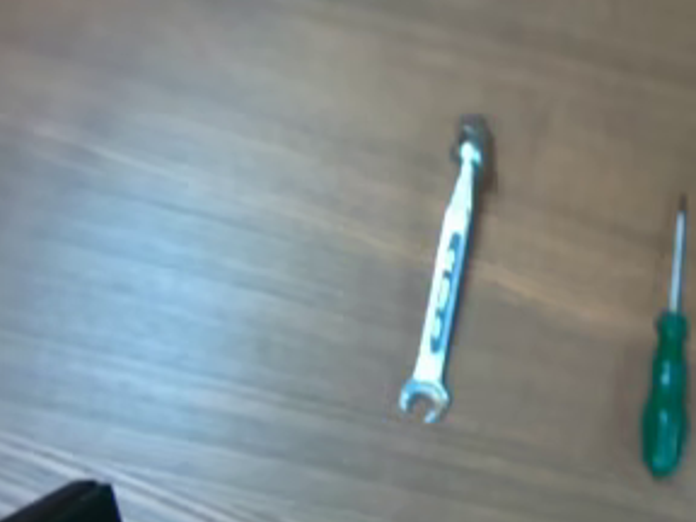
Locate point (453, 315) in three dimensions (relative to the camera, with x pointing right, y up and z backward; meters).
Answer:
(0.049, -0.025, -0.360)

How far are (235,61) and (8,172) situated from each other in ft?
0.370

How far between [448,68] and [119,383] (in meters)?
0.210

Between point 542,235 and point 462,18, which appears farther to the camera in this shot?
point 462,18

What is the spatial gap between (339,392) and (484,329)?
71 mm

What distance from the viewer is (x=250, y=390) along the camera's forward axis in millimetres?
358

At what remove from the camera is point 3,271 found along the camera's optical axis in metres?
0.377

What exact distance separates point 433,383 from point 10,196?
8.16 inches

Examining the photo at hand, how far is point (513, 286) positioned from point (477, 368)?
0.138 ft

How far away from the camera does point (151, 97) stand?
39.3cm

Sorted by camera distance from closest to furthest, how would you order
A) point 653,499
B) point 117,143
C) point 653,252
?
point 653,499, point 653,252, point 117,143

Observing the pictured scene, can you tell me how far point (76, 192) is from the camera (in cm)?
38.4

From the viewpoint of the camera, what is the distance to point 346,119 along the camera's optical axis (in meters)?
0.386

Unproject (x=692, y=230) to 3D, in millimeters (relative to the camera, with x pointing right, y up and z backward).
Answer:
(169, 15, -363)

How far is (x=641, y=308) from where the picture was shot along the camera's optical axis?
1.169 feet

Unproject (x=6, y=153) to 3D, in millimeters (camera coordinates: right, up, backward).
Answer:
(-152, 49, -390)

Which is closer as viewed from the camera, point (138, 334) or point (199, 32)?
point (138, 334)

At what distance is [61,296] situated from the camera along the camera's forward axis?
0.373m

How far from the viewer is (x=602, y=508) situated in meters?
0.337

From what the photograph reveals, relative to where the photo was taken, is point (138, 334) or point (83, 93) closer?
point (138, 334)

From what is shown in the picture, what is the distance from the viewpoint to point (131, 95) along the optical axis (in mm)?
394

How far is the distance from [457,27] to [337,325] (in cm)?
16.3

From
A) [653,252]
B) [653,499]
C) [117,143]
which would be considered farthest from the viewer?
[117,143]
